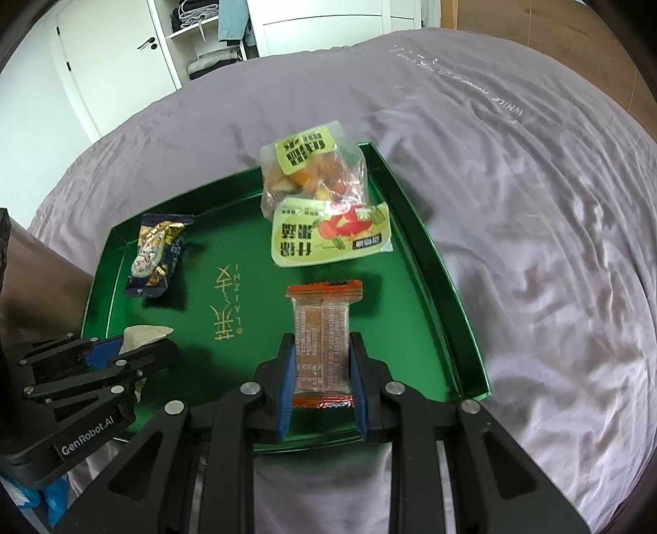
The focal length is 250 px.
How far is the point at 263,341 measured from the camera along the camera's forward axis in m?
0.158

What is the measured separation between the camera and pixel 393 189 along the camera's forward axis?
0.589 ft

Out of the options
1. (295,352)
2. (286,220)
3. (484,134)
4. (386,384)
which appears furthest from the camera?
(484,134)

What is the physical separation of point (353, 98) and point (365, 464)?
40.1 centimetres

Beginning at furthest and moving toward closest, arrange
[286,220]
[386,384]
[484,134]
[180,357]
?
[484,134] > [180,357] > [286,220] > [386,384]

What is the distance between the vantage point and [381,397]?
7.3cm

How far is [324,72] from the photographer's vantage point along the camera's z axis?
1.337ft

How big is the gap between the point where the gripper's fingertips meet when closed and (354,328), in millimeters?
31

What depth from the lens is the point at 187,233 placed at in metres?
0.219

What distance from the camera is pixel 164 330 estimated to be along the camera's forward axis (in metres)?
0.140

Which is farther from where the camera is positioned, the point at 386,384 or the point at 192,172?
the point at 192,172

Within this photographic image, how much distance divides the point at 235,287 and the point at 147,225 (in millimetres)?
118

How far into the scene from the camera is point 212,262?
19.7 centimetres

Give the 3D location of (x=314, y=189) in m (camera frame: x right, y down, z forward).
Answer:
(-0.004, -0.048, 0.140)

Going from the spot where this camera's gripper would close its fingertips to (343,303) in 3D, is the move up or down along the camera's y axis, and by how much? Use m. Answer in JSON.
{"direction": "up", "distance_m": 0.024}

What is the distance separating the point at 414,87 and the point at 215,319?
17.64 inches

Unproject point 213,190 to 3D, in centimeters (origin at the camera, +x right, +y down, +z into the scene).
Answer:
(-10.3, -7.9, 21.4)

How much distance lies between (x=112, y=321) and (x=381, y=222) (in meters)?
0.257

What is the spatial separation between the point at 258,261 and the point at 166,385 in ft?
0.395

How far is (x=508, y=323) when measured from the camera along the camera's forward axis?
0.126 meters

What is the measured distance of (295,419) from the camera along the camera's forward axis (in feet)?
0.423

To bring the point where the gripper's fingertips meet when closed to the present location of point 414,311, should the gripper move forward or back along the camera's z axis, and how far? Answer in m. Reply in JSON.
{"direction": "forward", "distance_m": 0.024}

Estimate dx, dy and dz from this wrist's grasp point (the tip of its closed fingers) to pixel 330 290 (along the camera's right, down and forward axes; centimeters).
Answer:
(0.3, -2.9, -1.8)

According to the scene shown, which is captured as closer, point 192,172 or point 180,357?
point 180,357

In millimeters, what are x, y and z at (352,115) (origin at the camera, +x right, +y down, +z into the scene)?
(37, -192, 262)

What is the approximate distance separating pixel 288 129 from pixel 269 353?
0.247 meters

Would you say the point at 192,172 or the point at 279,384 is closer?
the point at 279,384
